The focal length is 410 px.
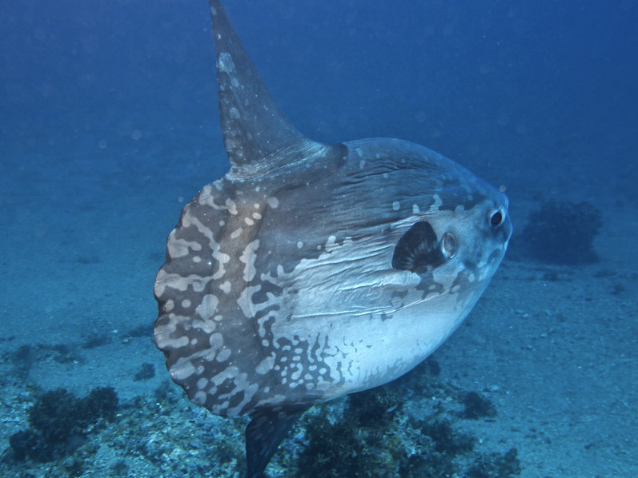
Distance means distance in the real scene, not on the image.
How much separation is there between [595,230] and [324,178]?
14.0m

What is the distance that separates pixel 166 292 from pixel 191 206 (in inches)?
19.1

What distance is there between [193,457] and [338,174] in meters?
3.20

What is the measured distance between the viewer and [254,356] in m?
2.37

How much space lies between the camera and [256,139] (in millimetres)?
2476

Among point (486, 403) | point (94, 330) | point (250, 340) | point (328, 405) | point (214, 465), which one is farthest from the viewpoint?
point (94, 330)

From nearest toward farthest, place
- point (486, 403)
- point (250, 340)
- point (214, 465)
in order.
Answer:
point (250, 340) < point (214, 465) < point (486, 403)

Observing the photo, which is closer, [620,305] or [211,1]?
[211,1]

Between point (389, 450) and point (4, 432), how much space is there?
4.24 m

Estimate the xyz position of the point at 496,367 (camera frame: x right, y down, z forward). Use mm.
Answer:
(2896, 2095, 6642)

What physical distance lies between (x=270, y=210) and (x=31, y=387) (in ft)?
17.5

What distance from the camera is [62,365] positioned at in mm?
6602

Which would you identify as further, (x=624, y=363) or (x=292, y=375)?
(x=624, y=363)

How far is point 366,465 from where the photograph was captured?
331cm

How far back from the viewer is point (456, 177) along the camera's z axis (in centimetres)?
273

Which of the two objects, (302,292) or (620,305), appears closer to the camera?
(302,292)

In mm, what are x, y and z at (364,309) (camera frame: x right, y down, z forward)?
(272, 423, 2425)

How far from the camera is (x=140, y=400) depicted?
16.4 feet

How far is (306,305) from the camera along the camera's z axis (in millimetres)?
2368

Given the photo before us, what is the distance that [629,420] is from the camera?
5205mm

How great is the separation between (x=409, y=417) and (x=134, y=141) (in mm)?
29845

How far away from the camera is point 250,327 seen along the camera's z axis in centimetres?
234

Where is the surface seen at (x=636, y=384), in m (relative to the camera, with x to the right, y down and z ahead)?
(4.64, 2.12, 5.97)
